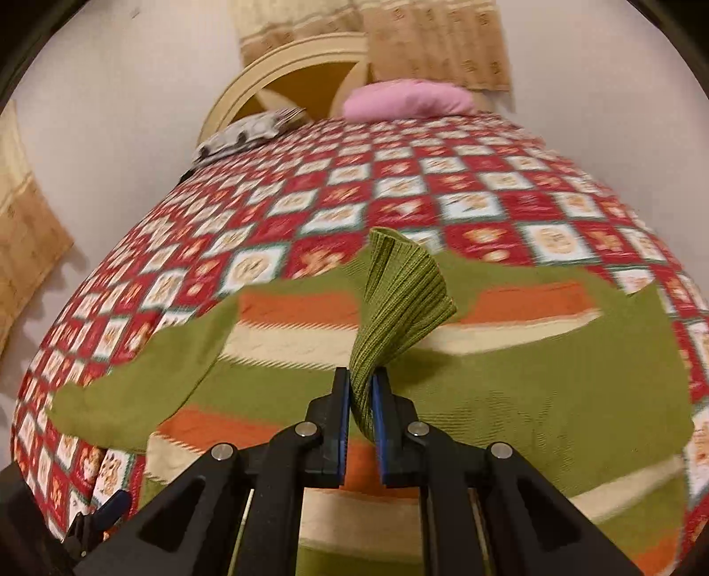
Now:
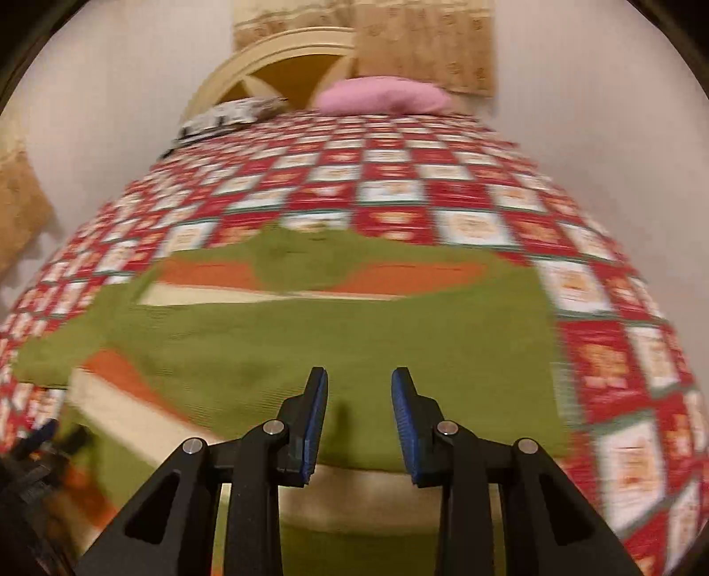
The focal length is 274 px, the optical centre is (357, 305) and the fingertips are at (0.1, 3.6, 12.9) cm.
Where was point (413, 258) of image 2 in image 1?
[524, 281]
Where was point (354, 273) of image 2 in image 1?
[474, 301]
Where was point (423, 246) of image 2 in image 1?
[525, 266]
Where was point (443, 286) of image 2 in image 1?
[558, 308]
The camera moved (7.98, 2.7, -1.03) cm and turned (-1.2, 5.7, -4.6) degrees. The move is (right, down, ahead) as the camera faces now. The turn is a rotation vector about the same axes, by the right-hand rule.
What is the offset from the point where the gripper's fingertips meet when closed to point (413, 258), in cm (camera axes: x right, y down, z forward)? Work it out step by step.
Match in image 1: (524, 281)
Lens distortion: too large to triangulate
Estimated depth ≈ 24.0 cm
Right of the camera ≈ 5.1 cm
Down from the camera ≈ -4.2 cm
From the fingertips = (right, down, depth) − fingertips = (5.1, -4.2, 24.0) − (0.1, 3.6, 12.9) = (5.0, -7.8, 11.1) cm
Between the fingers? no
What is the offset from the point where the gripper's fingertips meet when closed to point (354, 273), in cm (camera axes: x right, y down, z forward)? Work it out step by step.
Match in image 1: (474, 301)
Lens distortion: too large to triangulate
Estimated depth ≈ 23.0 cm
Right of the camera = (x − centre x) × depth / focal length = (354 − 357) × 23.0 / 274 = -0.3 cm
Down from the camera = (y − centre y) × depth / focal length = (273 − 305) × 23.0 / 274 = -2.7 cm
From the fingertips = (right, down, depth) − fingertips = (-0.3, -2.7, 23.0) − (0.1, 3.6, 12.9) = (-0.4, -6.3, 10.1) cm
Between the fingers? no
